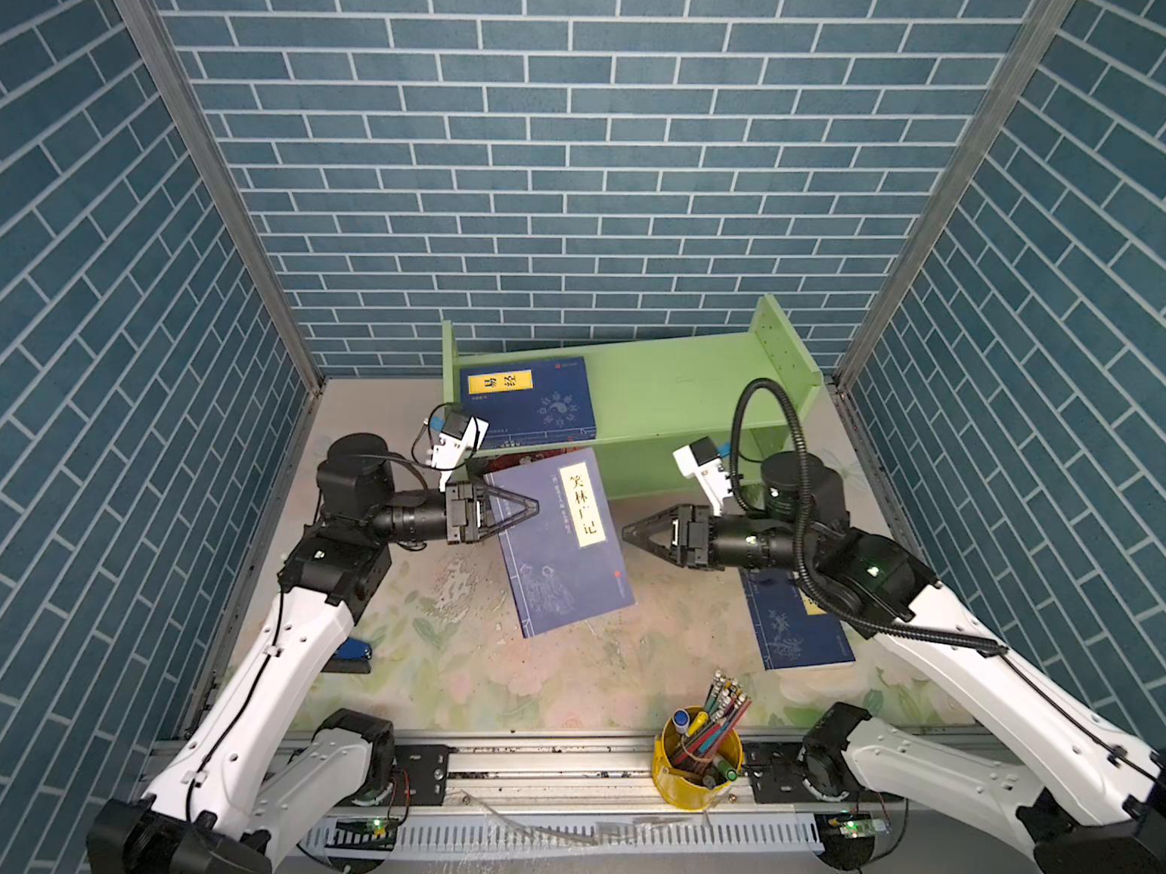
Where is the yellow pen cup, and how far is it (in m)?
(697, 754), 0.690 m
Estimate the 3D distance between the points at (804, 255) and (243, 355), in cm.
105.5
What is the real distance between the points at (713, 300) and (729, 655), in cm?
66.7
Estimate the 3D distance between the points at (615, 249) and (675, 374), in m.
0.309
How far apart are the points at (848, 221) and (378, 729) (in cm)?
108.1
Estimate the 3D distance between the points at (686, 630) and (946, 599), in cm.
46.2
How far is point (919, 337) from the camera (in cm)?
103.7
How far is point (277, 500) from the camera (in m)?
1.111
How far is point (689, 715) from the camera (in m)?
0.686
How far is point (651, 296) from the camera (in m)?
1.118
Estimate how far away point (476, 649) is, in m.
0.866
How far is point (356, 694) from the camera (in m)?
0.827
